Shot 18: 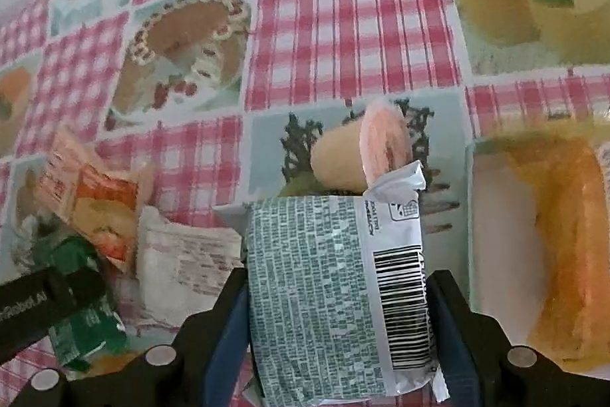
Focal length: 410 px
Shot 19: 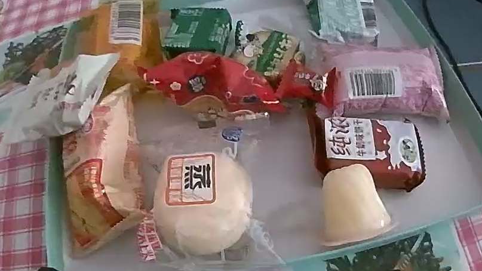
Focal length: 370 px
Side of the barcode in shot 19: left.
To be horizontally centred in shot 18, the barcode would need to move left.
